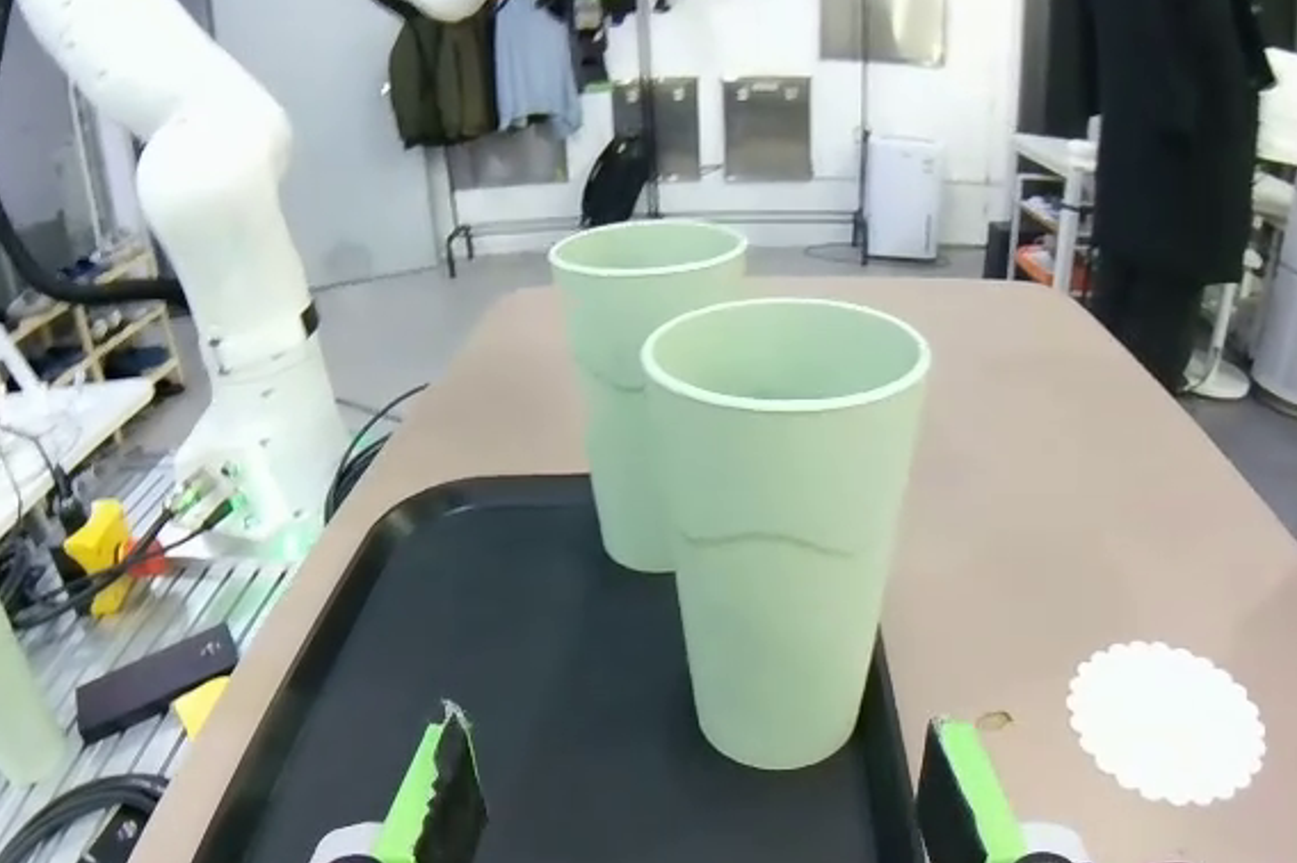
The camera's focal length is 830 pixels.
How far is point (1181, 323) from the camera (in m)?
1.90
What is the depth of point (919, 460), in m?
0.50
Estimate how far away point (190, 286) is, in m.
0.59
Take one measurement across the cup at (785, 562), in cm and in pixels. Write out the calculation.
Physical size ≈ 17.1 cm
Edge pixels: (785, 300), (785, 768)
Size in the image = 768 - 300 = 468 px
